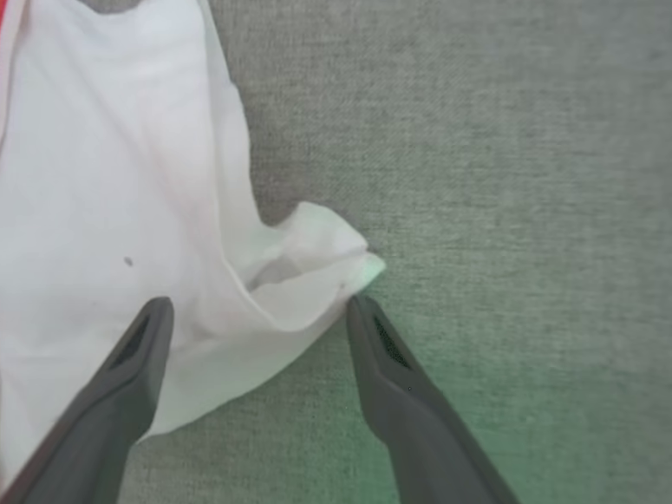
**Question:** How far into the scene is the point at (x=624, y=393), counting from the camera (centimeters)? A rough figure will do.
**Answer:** It's about 11 cm away.

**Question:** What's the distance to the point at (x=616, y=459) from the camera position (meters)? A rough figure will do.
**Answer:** I'd say 0.11 m.

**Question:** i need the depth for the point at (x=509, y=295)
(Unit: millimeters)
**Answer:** 112 mm or so.

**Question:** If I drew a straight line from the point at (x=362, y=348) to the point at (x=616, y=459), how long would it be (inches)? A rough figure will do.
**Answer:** roughly 3 in

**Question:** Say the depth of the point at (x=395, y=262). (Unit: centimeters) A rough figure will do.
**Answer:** It's about 11 cm away.

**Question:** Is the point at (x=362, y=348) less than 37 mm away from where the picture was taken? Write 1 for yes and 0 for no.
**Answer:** 0

